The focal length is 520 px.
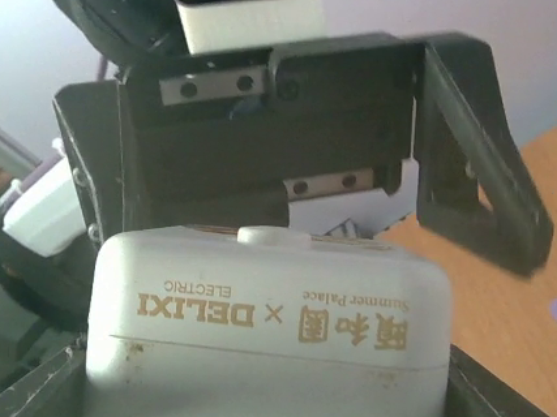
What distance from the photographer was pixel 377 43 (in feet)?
0.558

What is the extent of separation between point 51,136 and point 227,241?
0.724 metres

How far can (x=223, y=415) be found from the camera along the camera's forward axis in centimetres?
7.6

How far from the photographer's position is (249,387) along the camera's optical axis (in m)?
0.076

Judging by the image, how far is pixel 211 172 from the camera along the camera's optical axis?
0.186m

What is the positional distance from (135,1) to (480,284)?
0.527 metres

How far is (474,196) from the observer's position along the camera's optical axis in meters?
0.180

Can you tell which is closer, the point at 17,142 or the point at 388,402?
the point at 388,402

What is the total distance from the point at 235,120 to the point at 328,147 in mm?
36

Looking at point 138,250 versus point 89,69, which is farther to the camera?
point 89,69

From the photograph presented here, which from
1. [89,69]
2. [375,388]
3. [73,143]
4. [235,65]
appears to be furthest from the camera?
[89,69]

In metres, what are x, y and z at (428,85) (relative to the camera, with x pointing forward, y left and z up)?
(0.168, -0.049, 0.040)

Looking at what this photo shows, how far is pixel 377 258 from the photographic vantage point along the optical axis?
78 millimetres

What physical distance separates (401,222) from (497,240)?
0.647m

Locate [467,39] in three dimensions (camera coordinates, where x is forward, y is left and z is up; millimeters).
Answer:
(166, -61, 55)

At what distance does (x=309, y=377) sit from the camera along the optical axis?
0.076 m

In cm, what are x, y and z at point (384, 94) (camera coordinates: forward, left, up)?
(17.9, -3.7, 4.0)

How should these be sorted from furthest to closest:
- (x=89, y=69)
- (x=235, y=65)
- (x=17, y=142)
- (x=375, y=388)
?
(x=17, y=142)
(x=89, y=69)
(x=235, y=65)
(x=375, y=388)

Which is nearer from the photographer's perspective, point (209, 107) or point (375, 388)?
point (375, 388)

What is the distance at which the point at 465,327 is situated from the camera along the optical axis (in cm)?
58.9

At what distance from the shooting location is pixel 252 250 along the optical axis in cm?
7.9

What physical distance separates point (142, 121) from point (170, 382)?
0.391 ft

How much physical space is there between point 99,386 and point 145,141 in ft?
0.382
